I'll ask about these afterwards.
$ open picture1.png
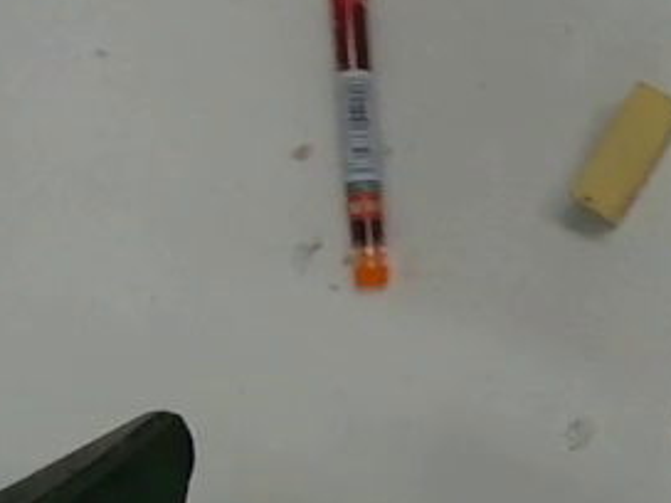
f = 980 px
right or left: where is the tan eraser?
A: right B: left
A
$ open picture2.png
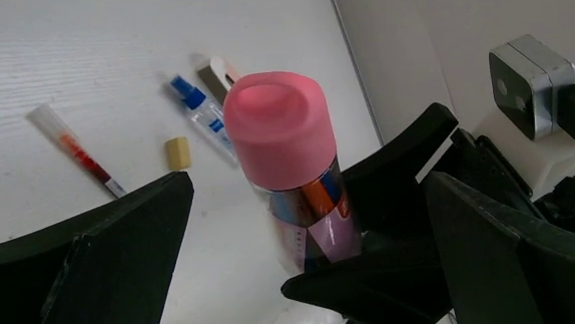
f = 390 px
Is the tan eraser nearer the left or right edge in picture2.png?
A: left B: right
A
